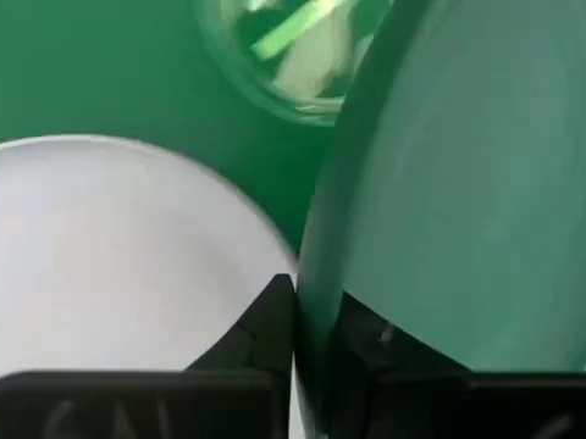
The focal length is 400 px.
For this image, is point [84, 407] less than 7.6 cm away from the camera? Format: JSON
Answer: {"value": true}
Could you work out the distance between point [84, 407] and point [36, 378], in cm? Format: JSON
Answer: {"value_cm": 0.5}
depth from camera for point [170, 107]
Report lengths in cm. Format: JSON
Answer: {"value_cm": 22.6}
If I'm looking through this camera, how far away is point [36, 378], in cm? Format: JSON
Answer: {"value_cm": 3.3}
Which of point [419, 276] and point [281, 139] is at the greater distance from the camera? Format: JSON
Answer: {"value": "point [281, 139]"}
